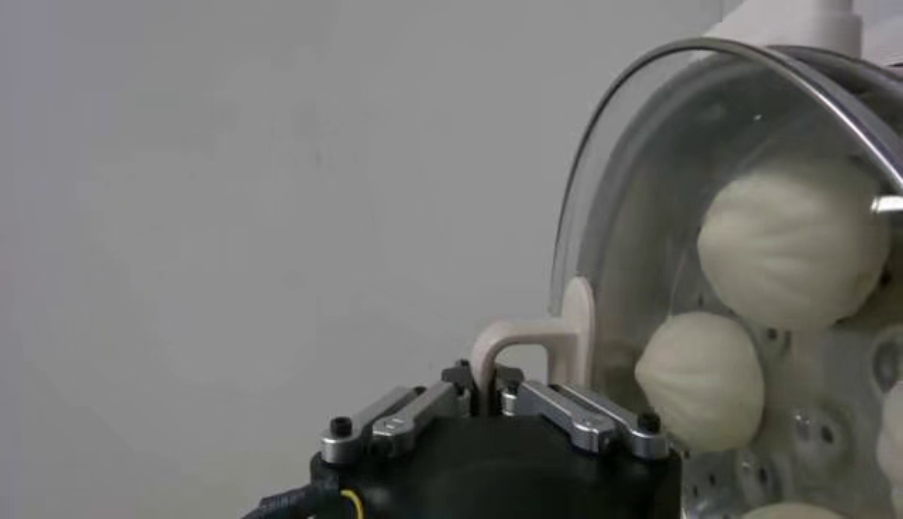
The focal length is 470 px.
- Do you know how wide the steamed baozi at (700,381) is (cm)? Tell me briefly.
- About 6.1 cm across.
